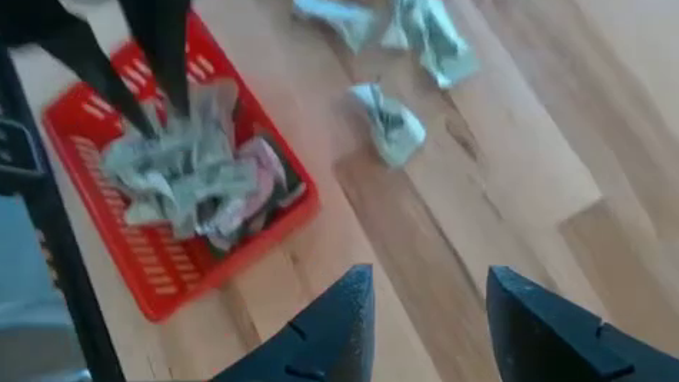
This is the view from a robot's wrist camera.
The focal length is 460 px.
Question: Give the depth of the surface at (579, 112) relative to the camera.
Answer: around 26.2 cm

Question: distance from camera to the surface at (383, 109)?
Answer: around 28.5 cm

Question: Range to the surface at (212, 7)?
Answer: around 35.0 cm

